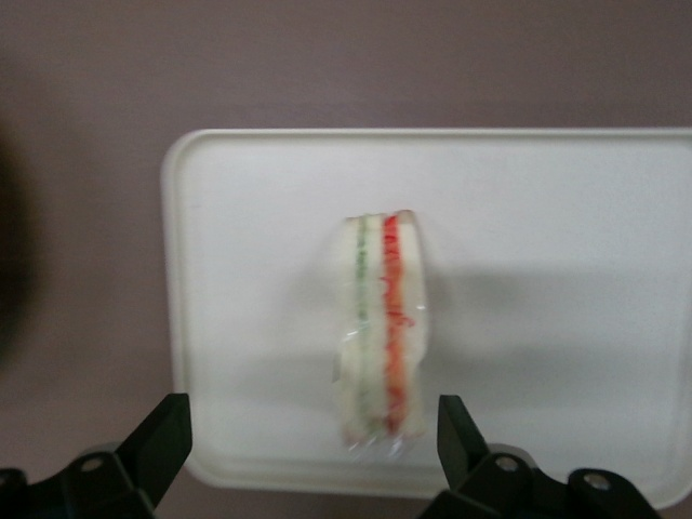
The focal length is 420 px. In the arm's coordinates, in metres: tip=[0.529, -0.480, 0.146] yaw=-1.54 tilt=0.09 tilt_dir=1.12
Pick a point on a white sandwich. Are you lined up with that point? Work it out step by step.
White sandwich: at (381, 331)
Going straight down, the gripper lands at: (340, 329)
Error right in the image: about 0.025 m
Error up in the image: about 0.001 m
Image right, in the arm's axes = (cos(yaw), sin(yaw)) = (cos(-1.54), sin(-1.54)) = (0.031, -1.000)
Image up, in the arm's axes = (-sin(yaw), cos(yaw)) = (1.000, 0.031)
Move = error right * image right + error up * image up = 0.025 * (0.031, -1.000) + 0.001 * (1.000, 0.031) = (0.002, -0.025) m
Goal = tip + move = (0.529, -0.480) + (0.002, -0.025) = (0.531, -0.505) m
Length of the move = sqrt(0.002^2 + (-0.025)^2) = 0.025 m
Lined up (within 0.02 m)? 0.025 >= 0.02, so no
